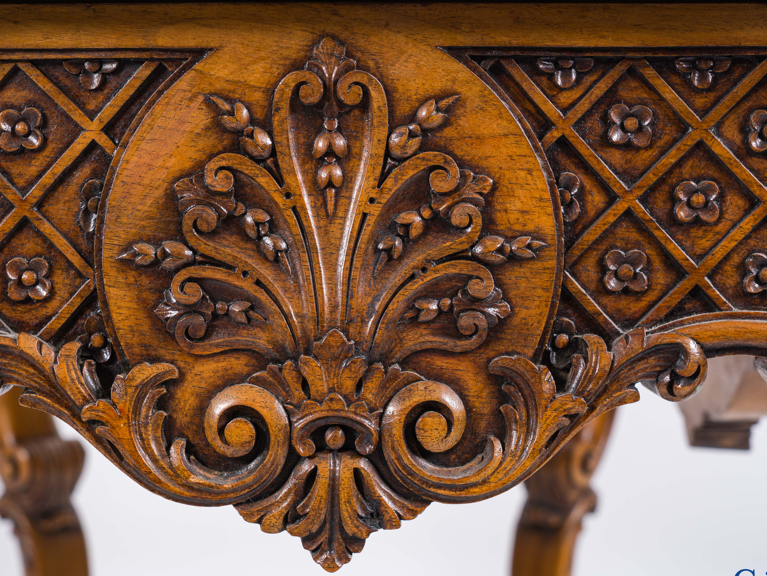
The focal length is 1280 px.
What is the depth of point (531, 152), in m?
0.63
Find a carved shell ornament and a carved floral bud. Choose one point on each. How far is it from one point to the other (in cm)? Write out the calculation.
Carved shell ornament: pixel (327, 314), depth ≈ 63.8 cm
Carved floral bud: pixel (506, 249), depth ≈ 63.5 cm
Offset in the image plane ≈ 9.4 cm
Depth offset = 63.8 - 63.5 = 0.3 cm
Total distance = √(offset in the image plane² + depth offset²) = √(9.4² + 0.3²) = 9.4 cm
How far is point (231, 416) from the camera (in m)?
0.65
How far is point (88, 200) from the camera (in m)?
0.64
